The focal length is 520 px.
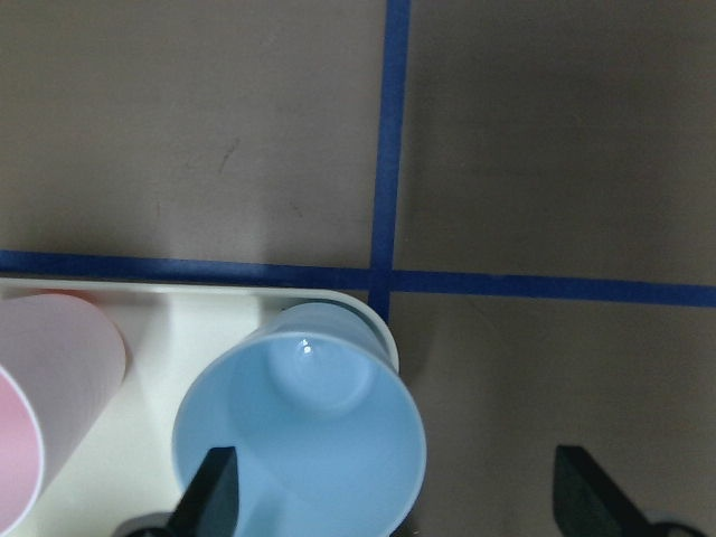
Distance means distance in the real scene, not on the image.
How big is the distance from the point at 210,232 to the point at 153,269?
0.031 meters

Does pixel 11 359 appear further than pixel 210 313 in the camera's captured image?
No

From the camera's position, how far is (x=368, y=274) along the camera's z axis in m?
0.234

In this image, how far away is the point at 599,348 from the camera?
0.240 metres

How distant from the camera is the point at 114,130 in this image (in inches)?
8.73

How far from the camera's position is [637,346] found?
24.0cm

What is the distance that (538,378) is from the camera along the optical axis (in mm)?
243

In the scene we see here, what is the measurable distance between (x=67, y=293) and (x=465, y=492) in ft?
0.679

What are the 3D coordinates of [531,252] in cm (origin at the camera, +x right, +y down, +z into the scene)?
(7.7, -0.8, 23.2)

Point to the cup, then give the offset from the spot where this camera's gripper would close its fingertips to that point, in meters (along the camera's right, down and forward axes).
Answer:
[302,446], offset (-0.037, 0.017, 0.058)

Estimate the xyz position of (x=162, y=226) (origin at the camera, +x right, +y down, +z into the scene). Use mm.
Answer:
(-87, -20, 229)

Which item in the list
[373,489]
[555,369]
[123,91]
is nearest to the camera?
[373,489]

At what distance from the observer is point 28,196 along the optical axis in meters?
0.227

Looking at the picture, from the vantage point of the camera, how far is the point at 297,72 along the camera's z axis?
0.218 meters

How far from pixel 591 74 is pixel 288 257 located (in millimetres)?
152

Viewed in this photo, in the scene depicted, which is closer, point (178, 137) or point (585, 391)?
point (178, 137)

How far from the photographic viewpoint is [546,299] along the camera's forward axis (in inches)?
9.30

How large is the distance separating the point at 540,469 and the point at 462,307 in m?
0.090
